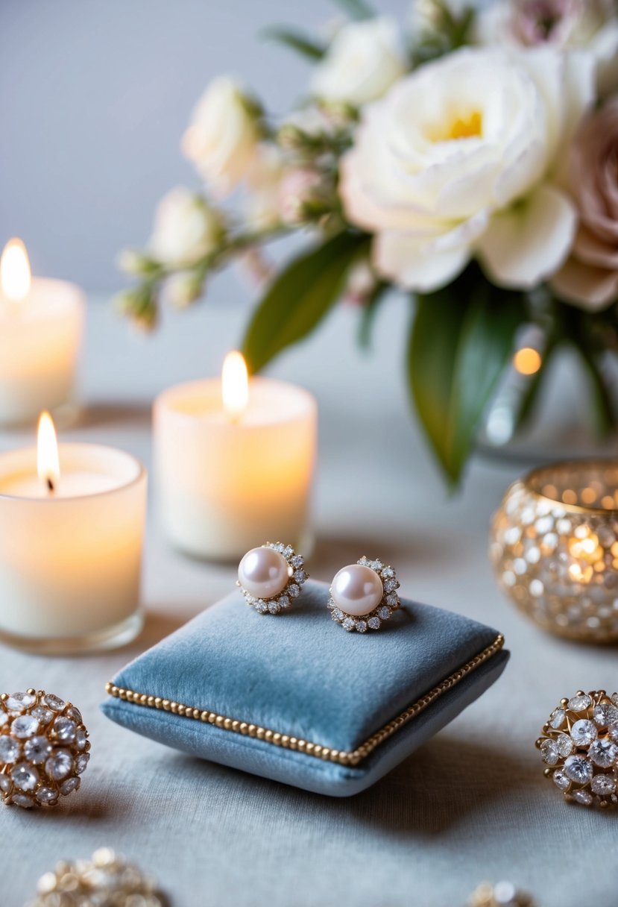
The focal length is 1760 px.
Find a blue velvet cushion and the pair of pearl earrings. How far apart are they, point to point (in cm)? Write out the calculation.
Blue velvet cushion: pixel (306, 689), depth ≈ 36.3 cm
Pair of pearl earrings: pixel (346, 588), depth ≈ 38.1 cm
Gap in the image plane ≈ 2.1 cm
Depth gap = 38.1 − 36.3 = 1.8 cm
Total distance = √(gap in the image plane² + depth gap²) = √(2.1² + 1.8²) = 2.8 cm
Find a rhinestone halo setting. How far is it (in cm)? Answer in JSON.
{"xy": [381, 608], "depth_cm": 38.4}
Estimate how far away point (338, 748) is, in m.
0.355
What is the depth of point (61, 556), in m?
0.424
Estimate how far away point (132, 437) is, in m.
0.575
